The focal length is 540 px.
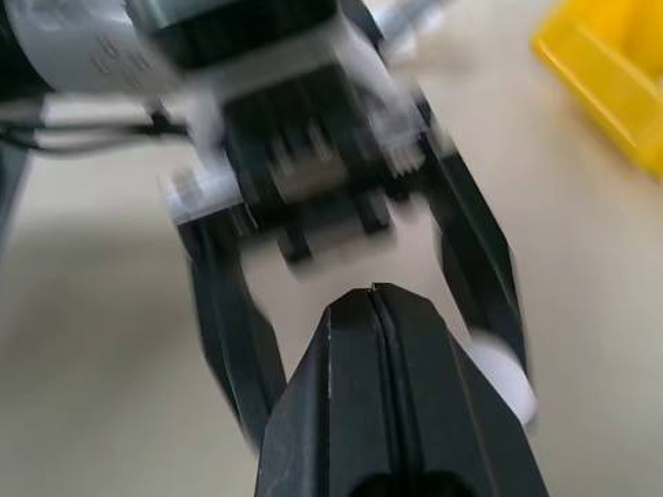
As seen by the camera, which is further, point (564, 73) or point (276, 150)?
point (564, 73)

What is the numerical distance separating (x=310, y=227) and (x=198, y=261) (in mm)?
35

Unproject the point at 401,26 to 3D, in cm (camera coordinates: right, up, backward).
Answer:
(4.8, 15.0, -37.1)

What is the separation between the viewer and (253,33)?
0.12 meters

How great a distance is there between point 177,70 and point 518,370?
0.10 m

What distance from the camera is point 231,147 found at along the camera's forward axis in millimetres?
137

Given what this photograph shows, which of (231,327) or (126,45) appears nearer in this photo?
(231,327)

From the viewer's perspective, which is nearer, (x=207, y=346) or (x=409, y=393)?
(x=409, y=393)

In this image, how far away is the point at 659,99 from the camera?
0.25 meters

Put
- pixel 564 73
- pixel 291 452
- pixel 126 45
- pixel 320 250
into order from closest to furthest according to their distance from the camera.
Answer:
1. pixel 291 452
2. pixel 320 250
3. pixel 126 45
4. pixel 564 73

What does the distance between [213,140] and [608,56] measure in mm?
235

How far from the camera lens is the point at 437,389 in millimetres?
65

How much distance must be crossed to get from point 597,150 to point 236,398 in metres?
0.24

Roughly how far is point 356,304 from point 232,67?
0.07 meters

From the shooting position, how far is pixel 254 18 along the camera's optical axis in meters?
0.11

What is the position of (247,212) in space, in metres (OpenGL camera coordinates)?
(-0.022, 0.009, -0.141)

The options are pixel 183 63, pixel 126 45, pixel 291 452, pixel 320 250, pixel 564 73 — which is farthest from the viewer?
pixel 564 73

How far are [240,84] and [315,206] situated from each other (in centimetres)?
3.7

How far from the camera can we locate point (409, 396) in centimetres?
6.4

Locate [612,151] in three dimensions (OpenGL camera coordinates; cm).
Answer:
(14.5, 5.0, -27.6)

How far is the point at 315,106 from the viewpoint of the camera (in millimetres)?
138

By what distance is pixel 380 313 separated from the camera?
0.259 ft

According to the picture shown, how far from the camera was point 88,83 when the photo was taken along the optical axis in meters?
0.24
